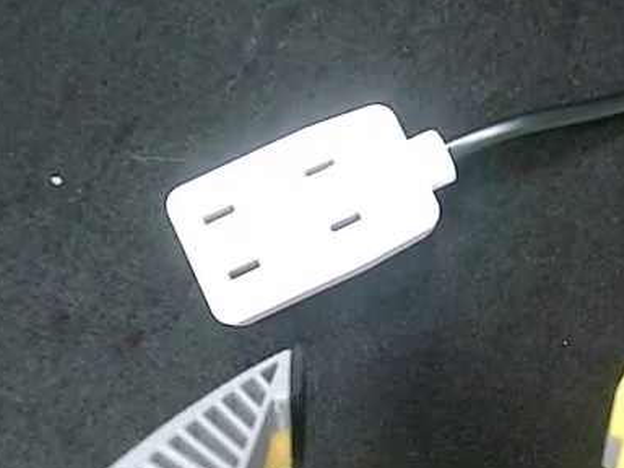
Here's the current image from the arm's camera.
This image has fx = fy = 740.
Less than 31 centimetres from the camera: is that where the surface at (39, 252) is?
yep
From the camera, how far is the outlet at (304, 212)? Spell it out.
fourteen centimetres
Tell me the distance from the camera to the surface at (52, 395). Spell it out.
sixteen centimetres
am i right that the surface at (348, 164) is further from camera than the surface at (244, 2)
nope
At what distance from the camera does the surface at (124, 449) appear? Spell it out.
sixteen centimetres
What's the range from the camera to the surface at (511, 75)? Spell it out.
sixteen centimetres
